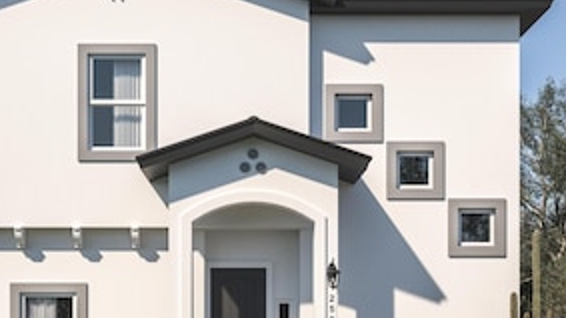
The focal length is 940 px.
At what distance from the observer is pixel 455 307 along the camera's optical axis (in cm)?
1741

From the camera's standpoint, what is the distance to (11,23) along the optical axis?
17528 millimetres

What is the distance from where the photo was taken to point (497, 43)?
717 inches

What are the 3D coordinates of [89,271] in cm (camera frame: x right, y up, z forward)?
(-357, -206, 1707)

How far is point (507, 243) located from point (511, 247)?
11 centimetres

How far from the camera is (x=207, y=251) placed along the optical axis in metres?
17.1

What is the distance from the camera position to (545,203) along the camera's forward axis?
44.1 m

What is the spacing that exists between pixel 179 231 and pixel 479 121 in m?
6.16

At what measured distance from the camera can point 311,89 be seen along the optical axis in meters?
18.0

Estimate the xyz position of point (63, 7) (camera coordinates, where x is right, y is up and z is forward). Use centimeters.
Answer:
(-411, 283, 1759)

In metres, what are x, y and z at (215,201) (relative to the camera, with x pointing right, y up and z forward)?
(-1.17, -0.72, 16.08)

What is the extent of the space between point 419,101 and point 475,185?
1.90 meters

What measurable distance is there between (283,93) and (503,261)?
5142 millimetres

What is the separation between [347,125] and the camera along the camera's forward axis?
59.3 feet

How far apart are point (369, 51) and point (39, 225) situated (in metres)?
7.00

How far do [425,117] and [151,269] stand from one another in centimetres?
590

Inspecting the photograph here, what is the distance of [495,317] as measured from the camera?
17.5 metres

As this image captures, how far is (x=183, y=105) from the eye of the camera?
17.5 meters
